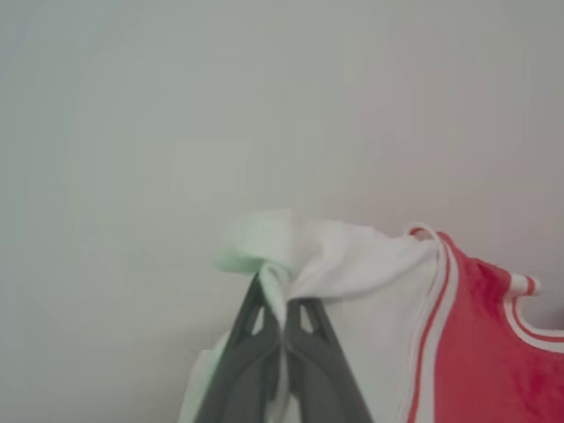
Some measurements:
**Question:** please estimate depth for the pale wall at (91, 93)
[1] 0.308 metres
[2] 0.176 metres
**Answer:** 2

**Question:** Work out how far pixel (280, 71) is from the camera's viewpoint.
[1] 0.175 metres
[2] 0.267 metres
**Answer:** 1

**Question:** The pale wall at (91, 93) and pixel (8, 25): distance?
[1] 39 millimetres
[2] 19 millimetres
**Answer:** 1

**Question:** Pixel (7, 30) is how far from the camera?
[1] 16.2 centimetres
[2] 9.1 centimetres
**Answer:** 1

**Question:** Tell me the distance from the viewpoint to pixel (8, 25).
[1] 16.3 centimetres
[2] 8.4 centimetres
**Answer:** 1

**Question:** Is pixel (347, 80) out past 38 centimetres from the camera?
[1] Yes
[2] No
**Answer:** 2

